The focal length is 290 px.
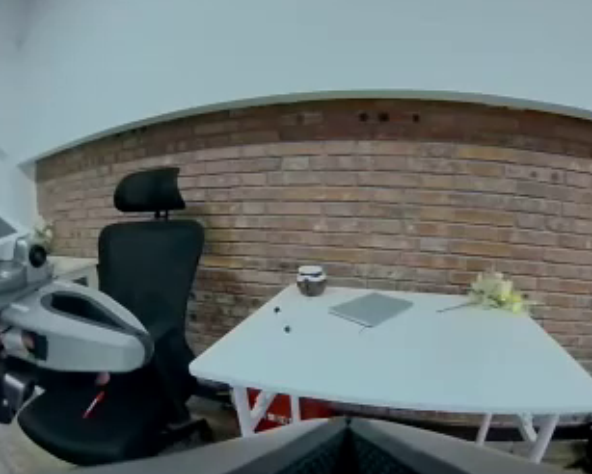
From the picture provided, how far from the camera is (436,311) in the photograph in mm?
762

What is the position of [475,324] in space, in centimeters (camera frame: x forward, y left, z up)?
(65.2, -47.2, -22.6)

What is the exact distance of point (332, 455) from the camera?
0.274ft

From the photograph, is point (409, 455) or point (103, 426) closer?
point (409, 455)

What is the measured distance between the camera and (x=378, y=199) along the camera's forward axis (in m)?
1.070

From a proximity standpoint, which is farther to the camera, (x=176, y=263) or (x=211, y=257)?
(x=211, y=257)

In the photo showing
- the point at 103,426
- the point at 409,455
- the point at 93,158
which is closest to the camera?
the point at 409,455

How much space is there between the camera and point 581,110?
671 millimetres

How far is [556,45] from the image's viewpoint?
66.5 centimetres

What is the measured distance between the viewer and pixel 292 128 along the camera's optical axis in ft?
3.820

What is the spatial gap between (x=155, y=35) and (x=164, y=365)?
1374 mm

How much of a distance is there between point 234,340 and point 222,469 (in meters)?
0.626

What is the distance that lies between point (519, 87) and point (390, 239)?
0.703 m

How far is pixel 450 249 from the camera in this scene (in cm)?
98.8

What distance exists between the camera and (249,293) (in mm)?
1313

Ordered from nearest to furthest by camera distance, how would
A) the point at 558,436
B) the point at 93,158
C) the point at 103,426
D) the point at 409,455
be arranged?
the point at 409,455
the point at 103,426
the point at 558,436
the point at 93,158

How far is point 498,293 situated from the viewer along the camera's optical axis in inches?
28.88

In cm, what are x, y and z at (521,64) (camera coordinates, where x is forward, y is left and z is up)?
(72.3, -69.8, 60.0)

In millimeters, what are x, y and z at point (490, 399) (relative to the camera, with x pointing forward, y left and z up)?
(362, -315, -265)

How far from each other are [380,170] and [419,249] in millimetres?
333

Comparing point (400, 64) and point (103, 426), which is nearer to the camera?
point (103, 426)

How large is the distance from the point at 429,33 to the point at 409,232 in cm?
70.5

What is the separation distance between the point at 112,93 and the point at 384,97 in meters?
1.275
